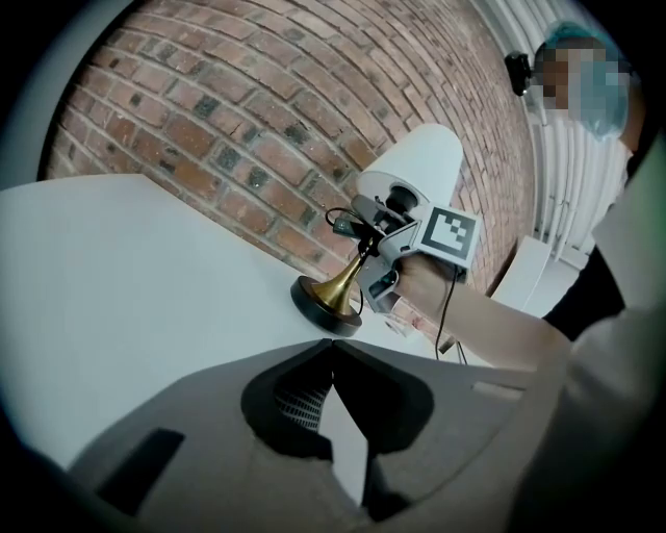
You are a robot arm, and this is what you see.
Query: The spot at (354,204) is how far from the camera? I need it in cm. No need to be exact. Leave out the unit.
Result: 24
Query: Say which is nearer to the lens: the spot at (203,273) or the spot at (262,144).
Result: spot at (203,273)
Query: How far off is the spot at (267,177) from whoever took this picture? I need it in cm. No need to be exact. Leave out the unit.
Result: 26
